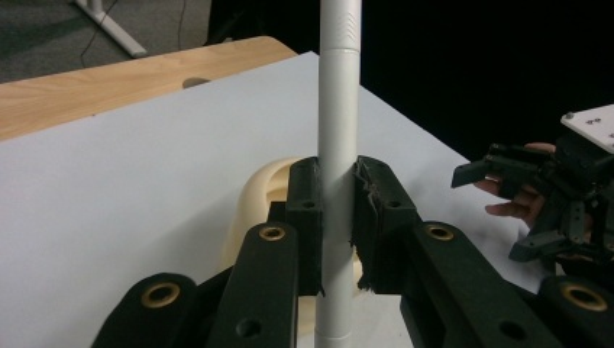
The white stick — depth?
8.7 centimetres

How far back from the lens is the spot at (367, 303)?
27.4 centimetres

